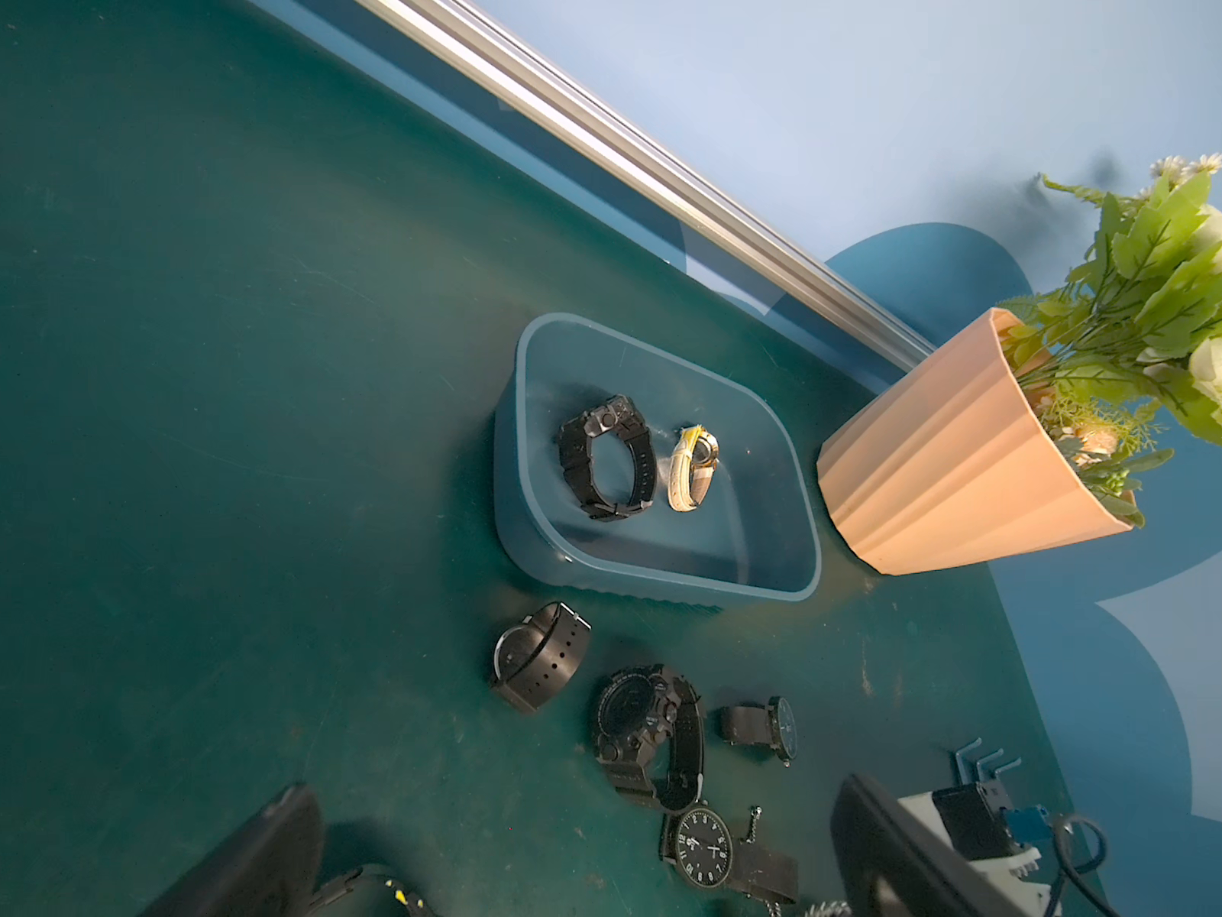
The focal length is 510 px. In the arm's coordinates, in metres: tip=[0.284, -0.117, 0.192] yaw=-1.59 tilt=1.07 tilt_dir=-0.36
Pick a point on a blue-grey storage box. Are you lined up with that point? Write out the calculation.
Blue-grey storage box: pixel (731, 552)
Spot straight below the gripper: (366, 777)
Error right in the image ≈ 0.243 m
Error up in the image ≈ 0.146 m
Image right, in the arm's axes = (cos(yaw), sin(yaw)) = (cos(-1.59), sin(-1.59)) = (-0.019, -1.000)
Image up, in the arm's axes = (-sin(yaw), cos(yaw)) = (1.000, -0.019)
Move = error right × image right + error up × image up = 0.243 × (-0.019, -1.000) + 0.146 × (1.000, -0.019) = (0.141, -0.246) m
New position = tip + move = (0.284, -0.117) + (0.141, -0.246) = (0.425, -0.363) m
Length of the move = √(0.141² + (-0.246)²) = 0.284 m
Lined up (within 0.02 m)? 0.284 ≥ 0.02, so no
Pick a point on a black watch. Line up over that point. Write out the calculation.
Black watch: pixel (746, 724)
Spot straight below the gripper: (366, 777)
Error right in the image ≈ 0.223 m
Error up in the image ≈ 0.029 m
Image right, in the arm's axes = (cos(yaw), sin(yaw)) = (cos(-1.59), sin(-1.59)) = (-0.019, -1.000)
Image up, in the arm's axes = (-sin(yaw), cos(yaw)) = (1.000, -0.019)
Move = error right × image right + error up × image up = 0.223 × (-0.019, -1.000) + 0.029 × (1.000, -0.019) = (0.025, -0.224) m
New position = tip + move = (0.284, -0.117) + (0.025, -0.224) = (0.309, -0.341) m
Length of the move = √(0.025² + (-0.224)²) = 0.225 m
Already lined up (within 0.02 m)? 0.225 ≥ 0.02, so no
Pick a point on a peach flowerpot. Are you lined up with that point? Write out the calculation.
Peach flowerpot: pixel (949, 485)
Spot straight below the gripper: (366, 777)
Error right in the image ≈ 0.392 m
Error up in the image ≈ 0.196 m
Image right, in the arm's axes = (cos(yaw), sin(yaw)) = (cos(-1.59), sin(-1.59)) = (-0.019, -1.000)
Image up, in the arm's axes = (-sin(yaw), cos(yaw)) = (1.000, -0.019)
Move = error right × image right + error up × image up = 0.392 × (-0.019, -1.000) + 0.196 × (1.000, -0.019) = (0.189, -0.396) m
New position = tip + move = (0.284, -0.117) + (0.189, -0.396) = (0.473, -0.513) m
Length of the move = √(0.189² + (-0.396)²) = 0.439 m
Lined up (within 0.02 m)? 0.439 ≥ 0.02, so no
